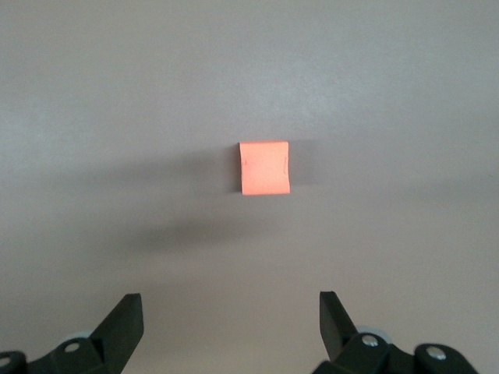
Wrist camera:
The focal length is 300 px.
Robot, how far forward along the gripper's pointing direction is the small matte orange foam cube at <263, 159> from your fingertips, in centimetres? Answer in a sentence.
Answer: The approach-axis offset between the TCP and the small matte orange foam cube at <263, 159> is 22.7 cm.
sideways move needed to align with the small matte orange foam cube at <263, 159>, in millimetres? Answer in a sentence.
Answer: For the fingers to line up with the small matte orange foam cube at <263, 159>, the hand should shift 29 mm right.
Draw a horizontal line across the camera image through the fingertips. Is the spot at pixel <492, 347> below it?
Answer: Yes.
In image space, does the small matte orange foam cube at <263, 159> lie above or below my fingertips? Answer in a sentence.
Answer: In the picture, the small matte orange foam cube at <263, 159> is above the fingertips.
